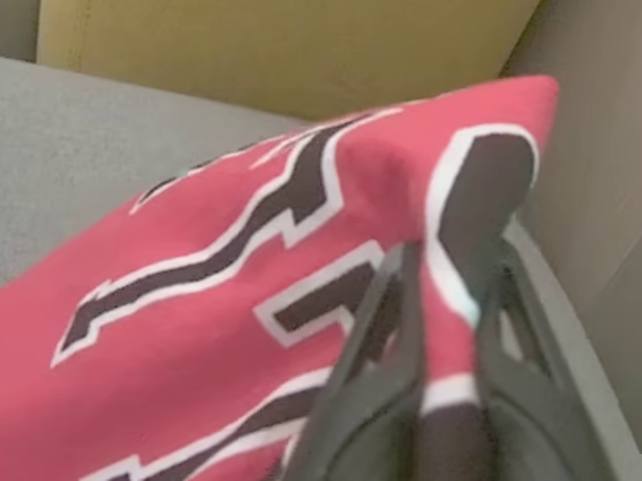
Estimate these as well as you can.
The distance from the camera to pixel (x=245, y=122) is forty-three centimetres.
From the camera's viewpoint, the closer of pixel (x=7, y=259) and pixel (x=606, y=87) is pixel (x=7, y=259).
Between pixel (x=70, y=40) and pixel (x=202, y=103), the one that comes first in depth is pixel (x=202, y=103).
